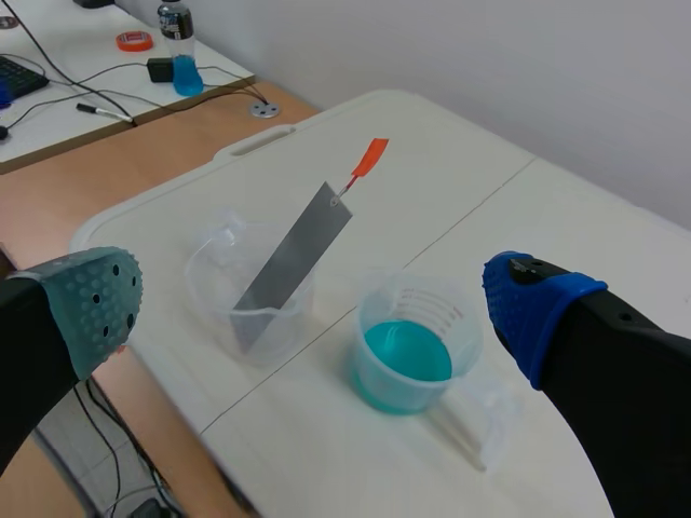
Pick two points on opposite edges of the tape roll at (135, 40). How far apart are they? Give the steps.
Physical span ≈ 9.5 cm
Edge pixels: (116, 43), (152, 40)
Apparent span = √((152 - 116)² + (43 - 40)²) = 36 px
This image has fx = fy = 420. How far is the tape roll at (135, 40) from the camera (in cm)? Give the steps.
Depth = focal length · physical span / apparent span = 420 · 9.5 / 36 = 110.8 cm
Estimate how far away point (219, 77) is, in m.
1.08
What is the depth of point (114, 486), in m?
1.09
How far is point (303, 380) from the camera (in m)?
0.35
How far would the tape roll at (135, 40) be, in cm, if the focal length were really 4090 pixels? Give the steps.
Depth = focal length · physical span / apparent span = 4090 · 9.5 / 36 = 1079.3 cm
